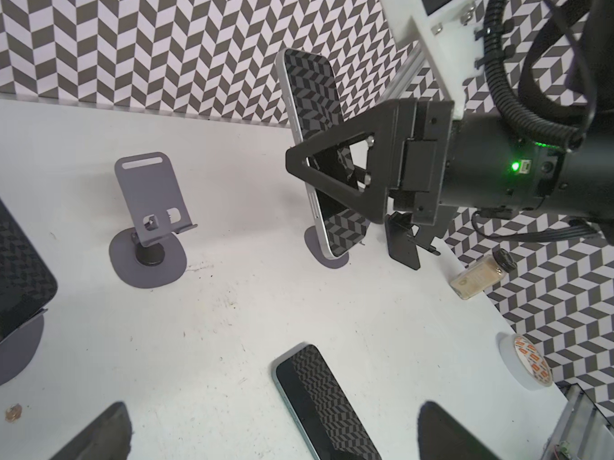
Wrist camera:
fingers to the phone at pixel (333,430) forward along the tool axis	5.9 in
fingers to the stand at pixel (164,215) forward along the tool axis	9.4 in
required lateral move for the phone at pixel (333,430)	right
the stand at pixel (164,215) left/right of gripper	left
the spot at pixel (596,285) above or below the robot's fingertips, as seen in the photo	above
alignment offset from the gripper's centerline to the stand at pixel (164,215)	left: 4.2 in / down: 1.2 in
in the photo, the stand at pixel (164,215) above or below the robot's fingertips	above
